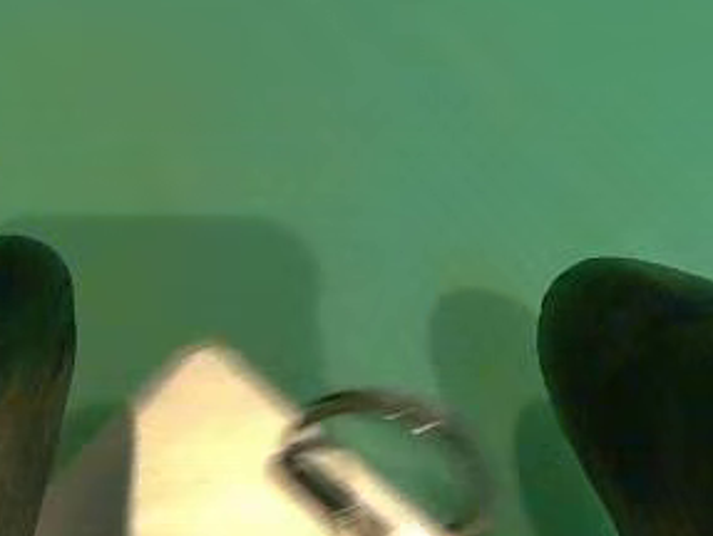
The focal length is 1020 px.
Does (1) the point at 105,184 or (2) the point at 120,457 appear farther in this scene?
(1) the point at 105,184

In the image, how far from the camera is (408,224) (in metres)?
0.150

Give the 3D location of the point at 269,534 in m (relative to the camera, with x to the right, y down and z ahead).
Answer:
(-0.009, 0.027, 0.103)

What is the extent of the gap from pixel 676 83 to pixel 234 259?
0.248 ft

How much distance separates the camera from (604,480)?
97mm

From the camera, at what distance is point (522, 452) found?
5.16 inches

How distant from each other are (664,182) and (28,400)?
0.338ft

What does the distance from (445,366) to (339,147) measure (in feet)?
0.126

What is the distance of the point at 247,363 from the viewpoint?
138 millimetres

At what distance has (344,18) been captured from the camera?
0.547 ft

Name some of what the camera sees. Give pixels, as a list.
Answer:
- metal ring [403, 433]

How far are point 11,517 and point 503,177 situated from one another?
0.093 meters

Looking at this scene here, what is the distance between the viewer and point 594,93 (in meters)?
0.162

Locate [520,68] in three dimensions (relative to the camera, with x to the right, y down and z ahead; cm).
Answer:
(2.6, -3.2, 16.4)

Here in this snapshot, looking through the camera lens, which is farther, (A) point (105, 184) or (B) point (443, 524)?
(A) point (105, 184)

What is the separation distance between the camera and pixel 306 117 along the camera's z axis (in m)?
0.158

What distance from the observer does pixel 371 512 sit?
106mm
